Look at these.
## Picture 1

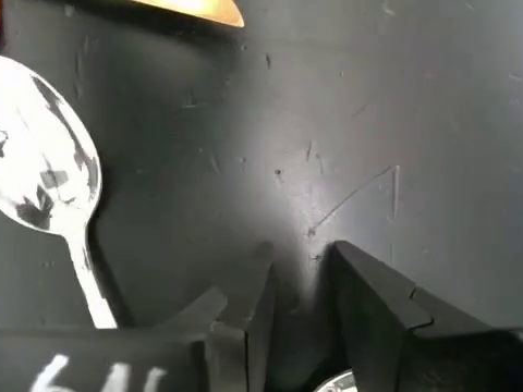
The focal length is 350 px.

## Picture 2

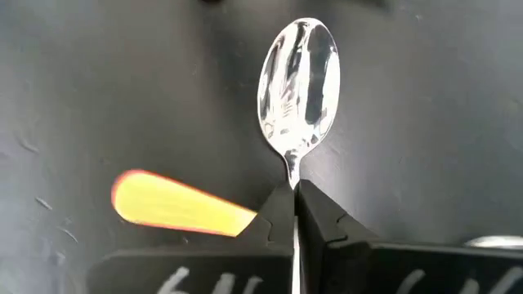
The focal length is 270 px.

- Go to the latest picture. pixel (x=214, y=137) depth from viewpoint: 11cm
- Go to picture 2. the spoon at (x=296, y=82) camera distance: 11cm
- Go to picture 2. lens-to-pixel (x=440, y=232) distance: 11cm
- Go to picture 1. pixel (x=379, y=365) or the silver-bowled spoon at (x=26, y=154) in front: Pixel (x=379, y=365)
